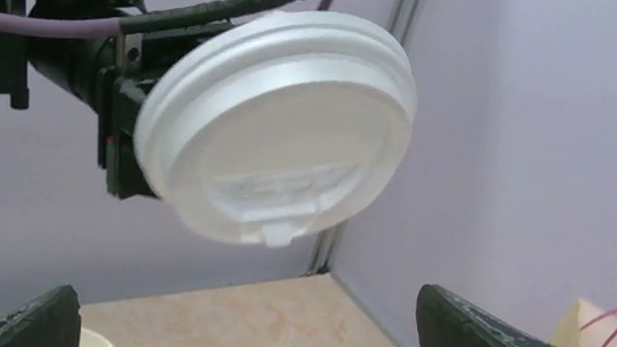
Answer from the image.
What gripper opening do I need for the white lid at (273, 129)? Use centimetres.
8.3
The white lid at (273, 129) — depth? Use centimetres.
16.0
